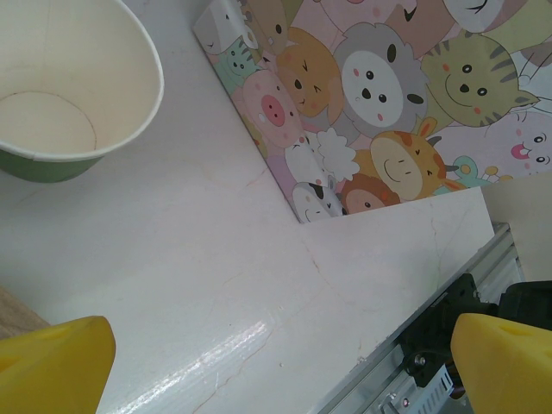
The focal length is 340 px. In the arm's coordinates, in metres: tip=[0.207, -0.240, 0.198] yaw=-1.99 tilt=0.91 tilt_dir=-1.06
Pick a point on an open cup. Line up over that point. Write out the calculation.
Open cup: at (70, 96)
Going straight down, the gripper lands at: (123, 307)
Gap right in the image ≈ -0.050 m
Gap up in the image ≈ 0.140 m
Image right, in the arm's axes = (cos(yaw), sin(yaw)) = (cos(-1.99), sin(-1.99)) = (-0.407, -0.913)
Image up, in the arm's axes = (-sin(yaw), cos(yaw)) = (0.913, -0.407)
Move = gap right · image right + gap up · image up = -0.050 · (-0.407, -0.913) + 0.140 · (0.913, -0.407) = (0.148, -0.011) m
New position = tip + move = (0.207, -0.240) + (0.148, -0.011) = (0.355, -0.251) m
Length of the move = √(0.148² + (-0.011)²) = 0.148 m
Lined up to begin with (within 0.02 m)? 0.148 ≥ 0.02, so no
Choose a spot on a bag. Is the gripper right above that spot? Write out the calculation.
Bag: at (388, 113)
Going straight down, the gripper lands at: (123, 307)
Gap right in the image ≈ 0.120 m
Gap up in the image ≈ 0.124 m
Image right, in the arm's axes = (cos(yaw), sin(yaw)) = (cos(-1.99), sin(-1.99)) = (-0.407, -0.913)
Image up, in the arm's axes = (-sin(yaw), cos(yaw)) = (0.913, -0.407)
Move = gap right · image right + gap up · image up = 0.120 · (-0.407, -0.913) + 0.124 · (0.913, -0.407) = (0.064, -0.160) m
New position = tip + move = (0.207, -0.240) + (0.064, -0.160) = (0.271, -0.400) m
Length of the move = √(0.064² + (-0.160)²) = 0.172 m
Lined up (within 0.02 m)? 0.172 ≥ 0.02, so no
